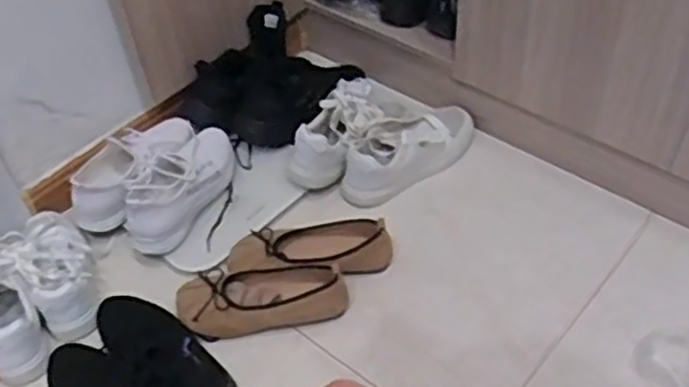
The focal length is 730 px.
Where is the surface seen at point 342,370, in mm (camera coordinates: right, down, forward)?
(-3, 232, 954)

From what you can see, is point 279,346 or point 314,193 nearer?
point 279,346

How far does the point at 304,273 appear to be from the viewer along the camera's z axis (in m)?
1.008

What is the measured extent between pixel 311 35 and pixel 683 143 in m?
0.716

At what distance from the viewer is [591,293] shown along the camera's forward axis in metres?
1.023

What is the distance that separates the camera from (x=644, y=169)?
1.069 meters

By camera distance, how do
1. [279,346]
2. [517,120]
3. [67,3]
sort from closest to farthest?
[279,346]
[67,3]
[517,120]

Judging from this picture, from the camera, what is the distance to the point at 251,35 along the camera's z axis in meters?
1.265

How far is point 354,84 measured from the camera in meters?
1.191

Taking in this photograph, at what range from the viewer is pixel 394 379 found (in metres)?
0.950

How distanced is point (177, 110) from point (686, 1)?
2.557ft

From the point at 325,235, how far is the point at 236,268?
13.7 centimetres

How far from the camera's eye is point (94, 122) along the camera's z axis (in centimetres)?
115.2

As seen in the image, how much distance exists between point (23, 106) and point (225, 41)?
1.098ft

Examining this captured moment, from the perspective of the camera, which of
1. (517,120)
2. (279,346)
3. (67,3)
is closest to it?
(279,346)

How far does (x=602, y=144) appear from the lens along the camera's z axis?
1.085 metres

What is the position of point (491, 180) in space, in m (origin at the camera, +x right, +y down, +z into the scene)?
(0.240, -0.021, 1.185)

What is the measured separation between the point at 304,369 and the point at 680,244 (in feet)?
1.921

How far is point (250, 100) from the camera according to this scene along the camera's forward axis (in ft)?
4.004

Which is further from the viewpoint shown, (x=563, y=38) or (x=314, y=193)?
(x=314, y=193)

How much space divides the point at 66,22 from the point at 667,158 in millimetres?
897

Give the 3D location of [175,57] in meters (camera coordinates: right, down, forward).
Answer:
(-0.270, -0.217, 1.161)
